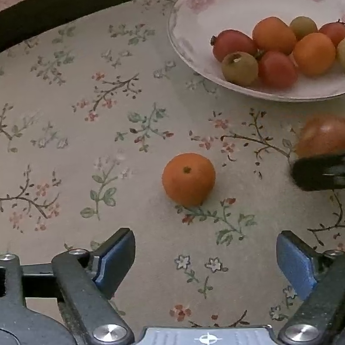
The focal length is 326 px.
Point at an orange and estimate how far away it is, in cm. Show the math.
Location: (188, 178)
Edges: (172, 201), (204, 156)
Apparent span = √((204 − 172)² + (201 − 156)²) = 55 px
Actual span ≈ 3.3 cm
Depth = focal length × actual span / apparent span = 326 × 3.3 / 55 = 19.6 cm
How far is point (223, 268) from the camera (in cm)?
18.4
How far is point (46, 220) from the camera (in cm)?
20.0
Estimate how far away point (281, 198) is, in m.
0.21
